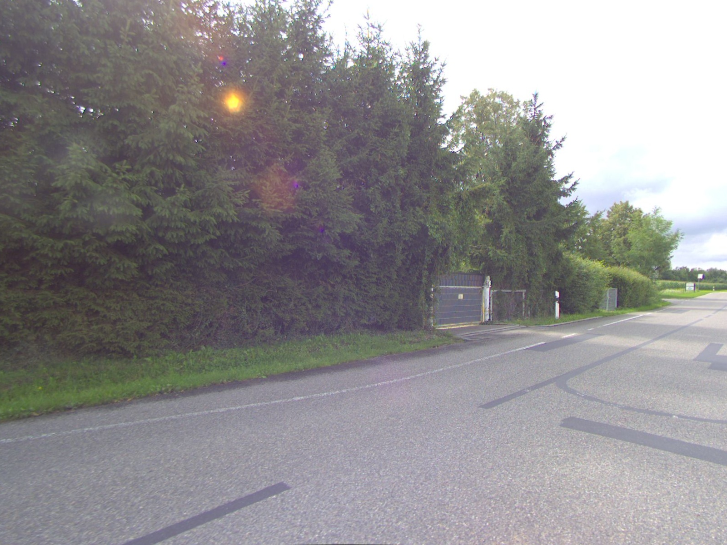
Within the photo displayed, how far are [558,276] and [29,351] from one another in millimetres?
19120

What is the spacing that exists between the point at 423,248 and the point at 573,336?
4633mm

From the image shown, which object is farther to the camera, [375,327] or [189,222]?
[375,327]

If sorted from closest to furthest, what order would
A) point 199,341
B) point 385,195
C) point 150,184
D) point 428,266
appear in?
point 150,184 → point 199,341 → point 385,195 → point 428,266

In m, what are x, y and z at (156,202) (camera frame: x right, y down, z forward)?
(-3.20, -1.04, 6.80)

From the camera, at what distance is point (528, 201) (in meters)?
17.5

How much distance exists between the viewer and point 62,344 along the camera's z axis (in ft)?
23.2

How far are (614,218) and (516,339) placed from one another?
47.9 meters

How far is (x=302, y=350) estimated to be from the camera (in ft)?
31.2

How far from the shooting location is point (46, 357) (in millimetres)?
6873

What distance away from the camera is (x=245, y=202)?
349 inches

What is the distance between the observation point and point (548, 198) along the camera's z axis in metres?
18.6

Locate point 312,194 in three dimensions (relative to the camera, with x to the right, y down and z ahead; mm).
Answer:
(-1003, -1475, 8816)

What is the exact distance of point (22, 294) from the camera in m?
6.50

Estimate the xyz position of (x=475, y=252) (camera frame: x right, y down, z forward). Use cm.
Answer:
(425, -74, 1724)

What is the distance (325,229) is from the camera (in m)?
9.37

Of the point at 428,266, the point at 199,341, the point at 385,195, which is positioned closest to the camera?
the point at 199,341

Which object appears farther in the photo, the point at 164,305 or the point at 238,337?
the point at 238,337

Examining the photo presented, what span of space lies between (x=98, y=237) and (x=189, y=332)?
8.43ft

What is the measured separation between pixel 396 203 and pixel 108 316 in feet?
26.5

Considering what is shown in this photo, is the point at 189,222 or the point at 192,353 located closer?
the point at 189,222

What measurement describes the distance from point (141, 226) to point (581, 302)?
21487 mm

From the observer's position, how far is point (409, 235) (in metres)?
12.5
